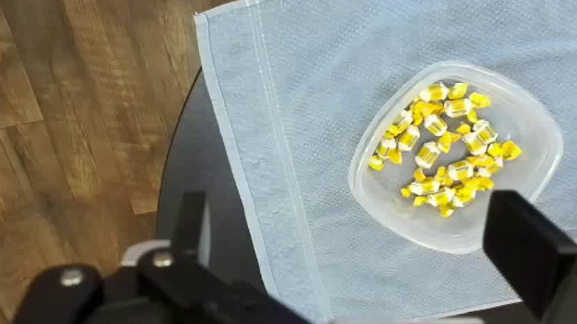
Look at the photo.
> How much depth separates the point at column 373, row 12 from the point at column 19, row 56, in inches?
Roughly 31.0 inches.
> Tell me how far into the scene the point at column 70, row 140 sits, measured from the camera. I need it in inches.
Roughly 53.9 inches.
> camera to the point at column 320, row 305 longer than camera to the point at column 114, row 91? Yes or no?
No.
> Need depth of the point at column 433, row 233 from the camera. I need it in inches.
Roughly 22.2 inches.
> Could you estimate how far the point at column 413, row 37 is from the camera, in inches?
Roughly 19.6 inches.
